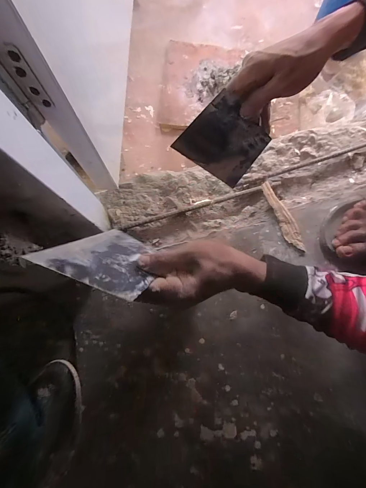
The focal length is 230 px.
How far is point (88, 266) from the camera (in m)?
0.26
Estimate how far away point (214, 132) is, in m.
0.35
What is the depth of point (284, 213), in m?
0.44
